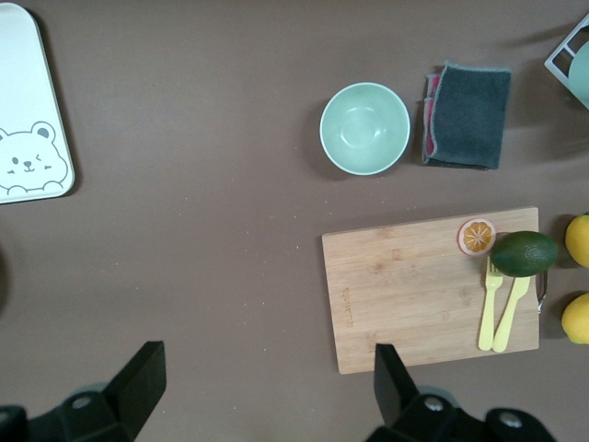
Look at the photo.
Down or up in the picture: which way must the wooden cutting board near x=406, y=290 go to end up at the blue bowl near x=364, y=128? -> Up
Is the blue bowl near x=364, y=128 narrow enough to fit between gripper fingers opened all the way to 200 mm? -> Yes
